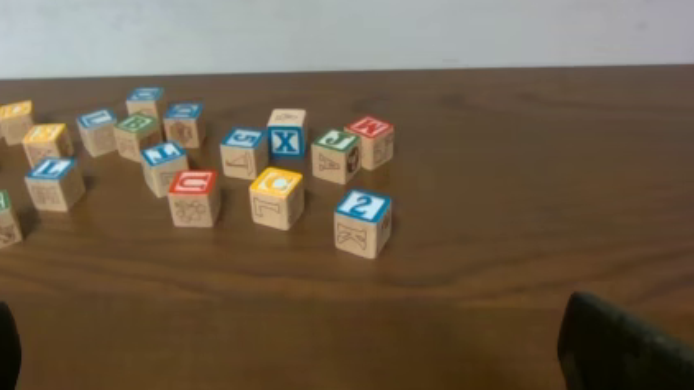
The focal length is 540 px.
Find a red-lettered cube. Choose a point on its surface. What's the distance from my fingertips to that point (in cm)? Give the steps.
Where the fingertips would meet: pixel (278, 349), depth ~ 9.5 cm
Red-lettered cube: pixel (194, 199), depth ~ 37.6 cm
Ahead = object depth - fingertip depth = 37.6 - 9.5 = 28.1 cm
Right of the fingertips ~ -5.9 cm
Down from the fingertips ~ -0.2 cm
Straight-line distance = sqrt(ahead**2 + right**2 + down**2) = sqrt(28.1**2 + (-5.9)**2 + (-0.2)**2) = 28.7 cm
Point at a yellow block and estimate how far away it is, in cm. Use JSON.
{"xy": [275, 183], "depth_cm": 37.4}
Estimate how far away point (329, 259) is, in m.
0.349
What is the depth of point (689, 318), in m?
0.291
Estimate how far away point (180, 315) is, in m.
0.318
